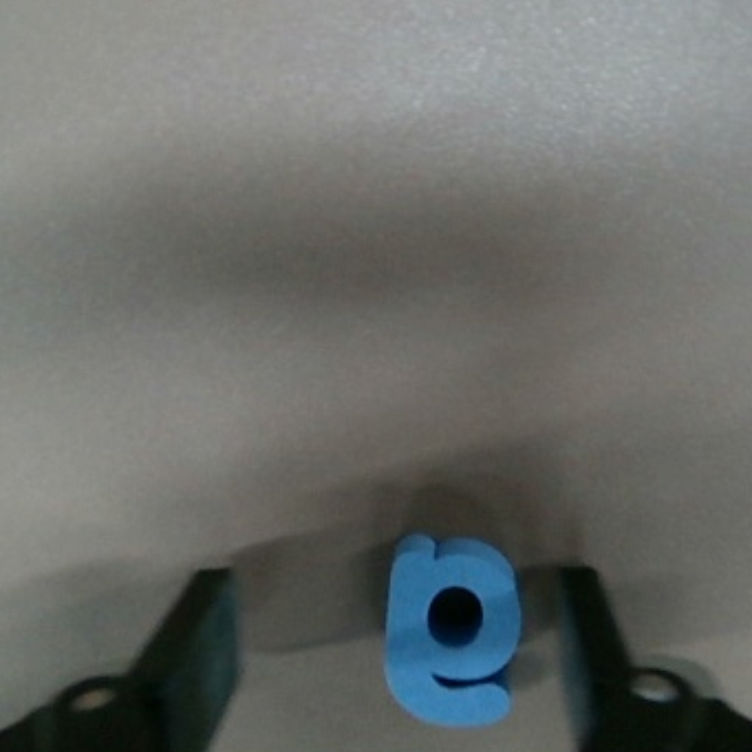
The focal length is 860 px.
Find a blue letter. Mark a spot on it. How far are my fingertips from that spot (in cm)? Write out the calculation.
Where the fingertips would meet: at (396, 603), depth ≈ 16.4 cm
Blue letter: at (455, 607), depth ≈ 15.4 cm
Forward = object depth - fingertip depth = 15.4 - 16.4 = -1.0 cm
Right of the fingertips ≈ 1.1 cm
Down from the fingertips ≈ -0.3 cm
Straight-line distance = √(forward² + right² + down²) = √((-1.0)² + 1.1² + (-0.3)²) = 1.5 cm
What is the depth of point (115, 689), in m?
0.11
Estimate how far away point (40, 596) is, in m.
0.16
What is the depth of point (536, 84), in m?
0.14
